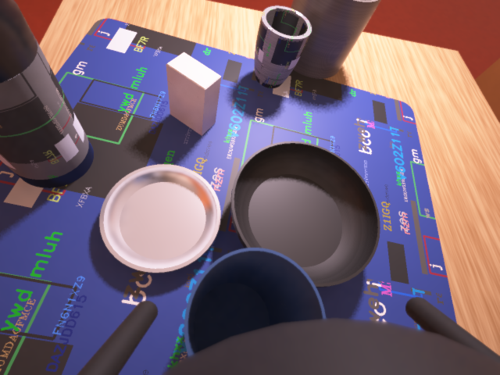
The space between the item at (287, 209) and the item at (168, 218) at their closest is 1.1 centimetres.
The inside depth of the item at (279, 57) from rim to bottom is 6.7 centimetres.
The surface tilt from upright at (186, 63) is 90 degrees.
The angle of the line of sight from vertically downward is 30 degrees.
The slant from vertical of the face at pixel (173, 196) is 90 degrees.
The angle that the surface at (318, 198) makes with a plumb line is 90 degrees.
